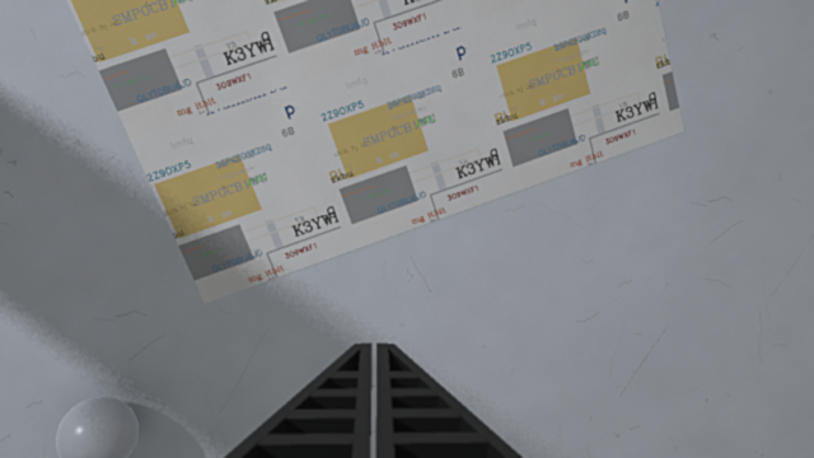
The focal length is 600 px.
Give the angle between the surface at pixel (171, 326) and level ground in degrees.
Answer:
0
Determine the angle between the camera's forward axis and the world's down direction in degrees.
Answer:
15
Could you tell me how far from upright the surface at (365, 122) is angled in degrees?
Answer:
90
